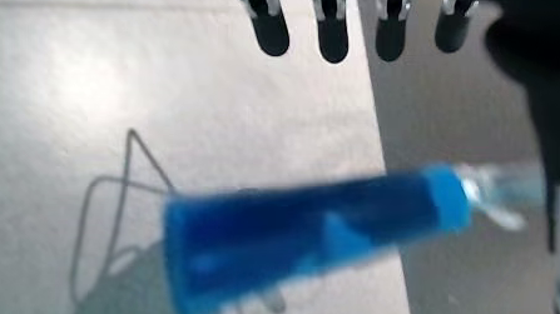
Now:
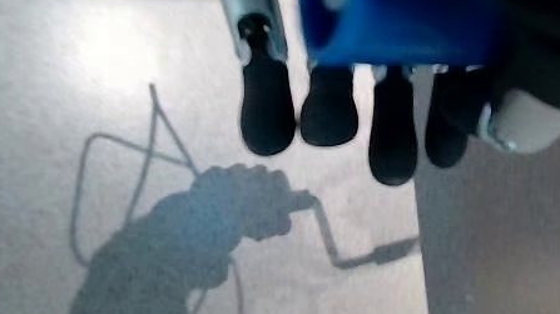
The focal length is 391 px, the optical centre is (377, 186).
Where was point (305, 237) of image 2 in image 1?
hidden
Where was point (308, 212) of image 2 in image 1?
hidden
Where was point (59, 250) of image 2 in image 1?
[18, 269]
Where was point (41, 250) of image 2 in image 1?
[0, 270]
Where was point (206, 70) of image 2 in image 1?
[168, 81]
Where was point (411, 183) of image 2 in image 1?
hidden
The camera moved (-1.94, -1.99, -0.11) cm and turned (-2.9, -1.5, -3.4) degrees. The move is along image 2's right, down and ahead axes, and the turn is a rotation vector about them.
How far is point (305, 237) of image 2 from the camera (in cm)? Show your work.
In image 1: hidden, so can't triangulate
Depth by eye ≈ 43.7 cm
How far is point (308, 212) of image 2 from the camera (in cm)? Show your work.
In image 1: hidden, so can't triangulate
Depth by eye ≈ 44.0 cm
